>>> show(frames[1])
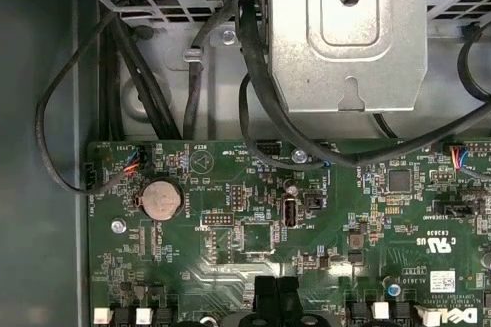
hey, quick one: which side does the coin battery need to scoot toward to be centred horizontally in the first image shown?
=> Right.
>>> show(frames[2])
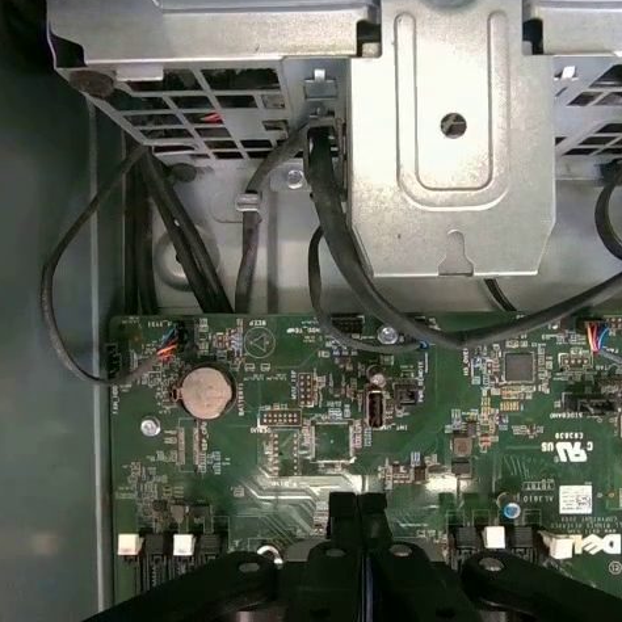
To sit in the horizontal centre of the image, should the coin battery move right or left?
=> Right.
